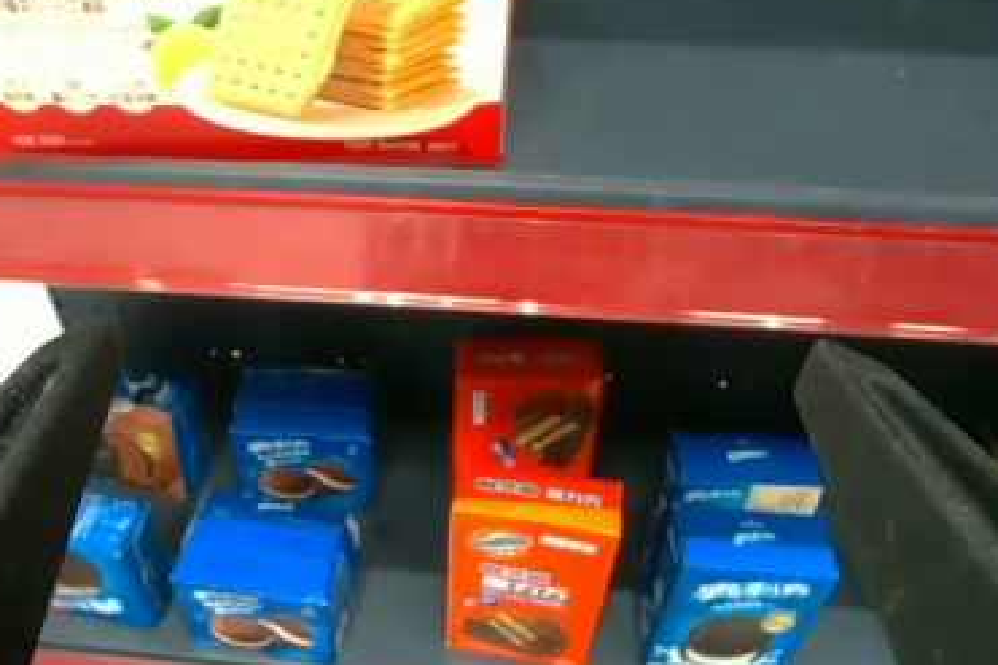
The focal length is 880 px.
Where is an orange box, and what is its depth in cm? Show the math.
Location: (533, 526)
Edges: (451, 559), (609, 577)
Size in the image = √((609 − 451)² + (577 − 559)²) = 159 px
True size ≈ 11.3 cm
Distance = focal length × true size ÷ size in the image = 880 × 11.3 ÷ 159 = 62.5 cm
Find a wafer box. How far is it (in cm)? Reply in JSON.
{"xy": [289, 39], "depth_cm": 31.0}
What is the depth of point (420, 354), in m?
0.807
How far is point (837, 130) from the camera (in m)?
0.353
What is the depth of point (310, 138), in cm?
33.5
